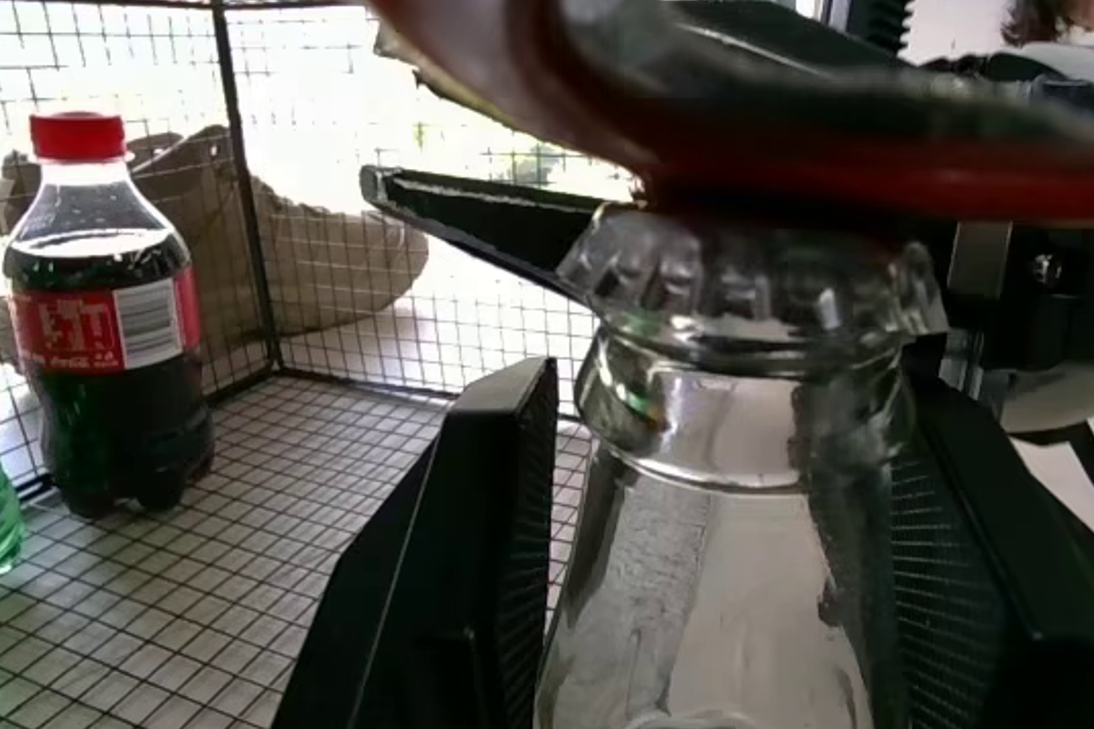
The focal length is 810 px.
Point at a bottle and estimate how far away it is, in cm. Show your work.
Pixel: (96, 264)
Edges: (72, 115), (137, 501)
Size in pixels = sqrt((137 - 72)^2 + (501 - 115)^2) = 391 px
True size ≈ 15.0 cm
Depth = focal length * true size / size in pixels = 810 * 15.0 / 391 = 31.1 cm
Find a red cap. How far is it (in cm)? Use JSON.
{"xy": [78, 137], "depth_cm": 28.3}
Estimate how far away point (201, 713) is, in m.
0.232
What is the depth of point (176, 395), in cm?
31.5
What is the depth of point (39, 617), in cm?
26.7
